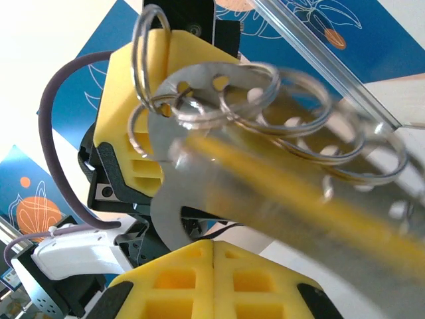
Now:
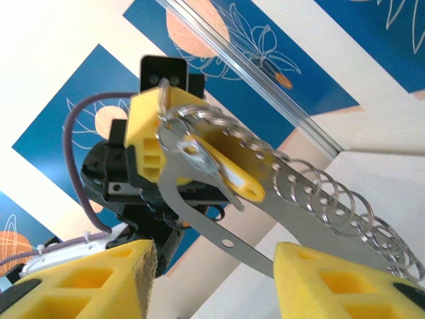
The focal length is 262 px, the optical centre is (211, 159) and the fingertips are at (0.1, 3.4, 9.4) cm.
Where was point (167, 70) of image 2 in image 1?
[182, 16]
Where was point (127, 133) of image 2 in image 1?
[97, 124]
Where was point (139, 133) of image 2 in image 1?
[116, 124]
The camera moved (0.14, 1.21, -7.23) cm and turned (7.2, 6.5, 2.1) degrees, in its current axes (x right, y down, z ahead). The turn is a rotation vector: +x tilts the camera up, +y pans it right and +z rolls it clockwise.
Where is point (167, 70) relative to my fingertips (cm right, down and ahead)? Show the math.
In image 1: (182, 16)
Lens distortion: small
Without the rotation = (182, 16) rotated by (-7.2, -6.5, -2.1) degrees = (149, 56)
Parallax in x = 149 - 167 = -18 px
Pixels from centre = 149 - 211 = -62 px
Depth = (focal length · move right - pixels from centre · move ahead) / parallax = (262 · 0.14 - (-62) · (-7.23)) / (-18) = (36.68 - 448.26) / (-18) = -411.58 / (-18) = 22.9 cm
Right of the camera = (x - centre x) · depth / focal length = (167 - 211) · 22.9 / 262 = -3.8 cm
Down from the camera = (y - centre y) · depth / focal length = (70 - 159) · 22.9 / 262 = -7.8 cm
Offset = (right, down, depth) - fingertips = (-3.8, -7.8, 22.9) - (0.1, 3.4, 9.4) = (-3.9, -11.2, 13.5) cm
Between the fingers? no
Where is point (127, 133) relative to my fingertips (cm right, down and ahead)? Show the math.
In image 1: (97, 124)
Lens distortion: small
Without the rotation = (97, 124) rotated by (-7.2, -6.5, -2.1) degrees = (60, 161)
Parallax in x = 60 - 127 = -67 px
Pixels from centre = 60 - 211 = -151 px
Depth = (focal length · move right - pixels from centre · move ahead) / parallax = (262 · 0.14 - (-151) · (-7.23)) / (-67) = (36.68 - 1091.73) / (-67) = -1055.05 / (-67) = 15.7 cm
Right of the camera = (x - centre x) · depth / focal length = (127 - 211) · 15.7 / 262 = -5.0 cm
Down from the camera = (y - centre y) · depth / focal length = (133 - 159) · 15.7 / 262 = -1.6 cm
Offset = (right, down, depth) - fingertips = (-5.0, -1.6, 15.7) - (0.1, 3.4, 9.4) = (-5.1, -5.0, 6.3) cm
Between the fingers? no
